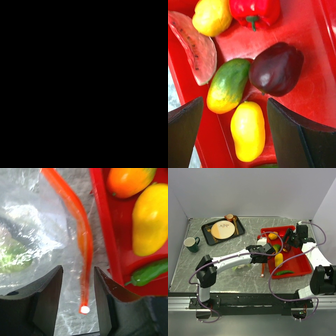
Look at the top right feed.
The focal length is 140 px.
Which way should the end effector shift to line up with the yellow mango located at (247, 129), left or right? right
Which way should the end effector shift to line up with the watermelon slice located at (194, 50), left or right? left
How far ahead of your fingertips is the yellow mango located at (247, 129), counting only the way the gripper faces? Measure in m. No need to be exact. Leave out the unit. 0.01
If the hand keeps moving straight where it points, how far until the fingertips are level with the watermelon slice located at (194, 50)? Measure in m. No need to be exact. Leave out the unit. 0.13
